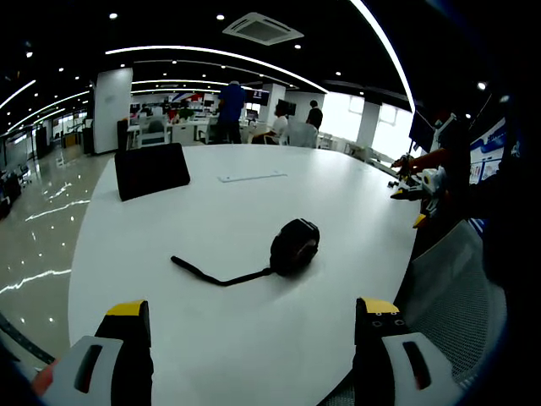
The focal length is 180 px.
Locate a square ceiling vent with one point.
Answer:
(263, 28)

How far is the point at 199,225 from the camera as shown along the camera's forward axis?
0.374m

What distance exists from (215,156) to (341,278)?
2.578ft

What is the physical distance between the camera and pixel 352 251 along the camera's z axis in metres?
0.378

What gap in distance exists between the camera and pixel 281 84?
18.744ft

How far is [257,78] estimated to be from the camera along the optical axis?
18.303ft

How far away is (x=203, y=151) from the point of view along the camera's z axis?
918mm

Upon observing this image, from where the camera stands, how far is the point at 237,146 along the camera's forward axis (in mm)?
1145

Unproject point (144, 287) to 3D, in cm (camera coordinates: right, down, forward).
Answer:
(-18.0, 11.0, 22.0)

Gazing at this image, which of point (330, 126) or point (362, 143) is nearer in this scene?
point (362, 143)

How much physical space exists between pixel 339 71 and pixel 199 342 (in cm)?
588.3

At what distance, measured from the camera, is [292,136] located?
1.666 m

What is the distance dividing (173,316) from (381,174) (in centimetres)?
182.9

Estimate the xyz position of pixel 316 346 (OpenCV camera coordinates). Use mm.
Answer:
(77, 179, 189)

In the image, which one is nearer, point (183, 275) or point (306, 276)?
point (183, 275)

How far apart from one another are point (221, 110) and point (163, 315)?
10.299ft

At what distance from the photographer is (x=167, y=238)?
32.2 centimetres
